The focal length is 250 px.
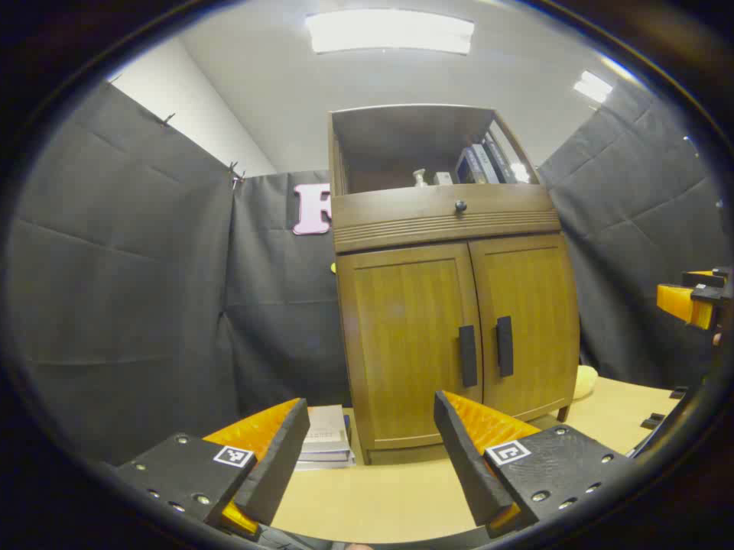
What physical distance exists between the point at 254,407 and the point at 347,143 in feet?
4.021

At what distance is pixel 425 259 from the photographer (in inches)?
16.92

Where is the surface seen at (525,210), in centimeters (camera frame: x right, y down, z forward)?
(33.5, -15.7, 42.4)

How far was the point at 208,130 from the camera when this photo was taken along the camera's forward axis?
101.3cm

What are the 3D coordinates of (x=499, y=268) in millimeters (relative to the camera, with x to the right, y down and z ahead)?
(251, -15, 416)

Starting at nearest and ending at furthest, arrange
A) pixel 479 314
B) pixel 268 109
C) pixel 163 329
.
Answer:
pixel 479 314
pixel 163 329
pixel 268 109

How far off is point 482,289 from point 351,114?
679 millimetres

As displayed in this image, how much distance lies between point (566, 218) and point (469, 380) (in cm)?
47.5

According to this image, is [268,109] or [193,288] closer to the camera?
[193,288]

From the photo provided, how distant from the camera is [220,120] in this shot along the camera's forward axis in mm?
1126

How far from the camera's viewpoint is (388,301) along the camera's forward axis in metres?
0.424

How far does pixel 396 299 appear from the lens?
0.424 metres

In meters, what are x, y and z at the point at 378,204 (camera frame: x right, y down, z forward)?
(0.023, -0.157, 0.460)

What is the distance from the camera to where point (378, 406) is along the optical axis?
0.394 metres

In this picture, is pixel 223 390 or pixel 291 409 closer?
pixel 291 409

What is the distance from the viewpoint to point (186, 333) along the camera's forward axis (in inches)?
27.12

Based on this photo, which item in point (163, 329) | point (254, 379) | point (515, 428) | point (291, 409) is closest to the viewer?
point (515, 428)

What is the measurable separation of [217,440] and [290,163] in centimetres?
228.1

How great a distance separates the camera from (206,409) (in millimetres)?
631

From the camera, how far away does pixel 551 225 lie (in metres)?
0.411

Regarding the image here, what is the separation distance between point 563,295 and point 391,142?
0.736 m

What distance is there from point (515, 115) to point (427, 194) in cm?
190.3

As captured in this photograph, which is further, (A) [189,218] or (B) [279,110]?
(B) [279,110]
